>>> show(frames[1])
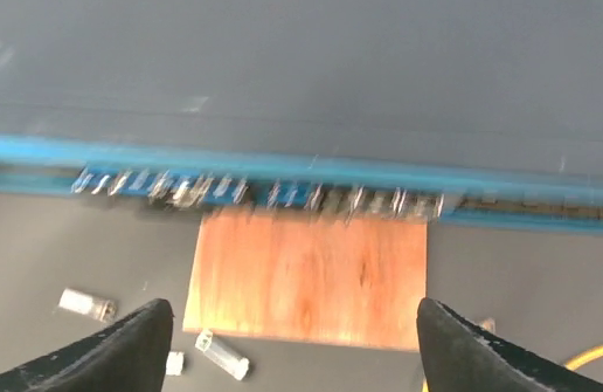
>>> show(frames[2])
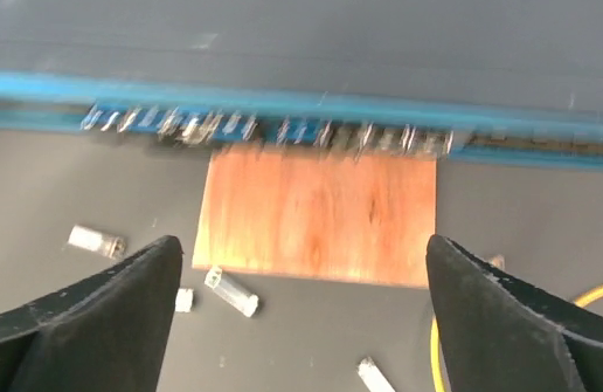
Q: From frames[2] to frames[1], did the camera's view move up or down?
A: up
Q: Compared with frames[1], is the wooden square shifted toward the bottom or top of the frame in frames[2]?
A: top
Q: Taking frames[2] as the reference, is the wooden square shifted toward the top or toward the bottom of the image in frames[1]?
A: toward the bottom
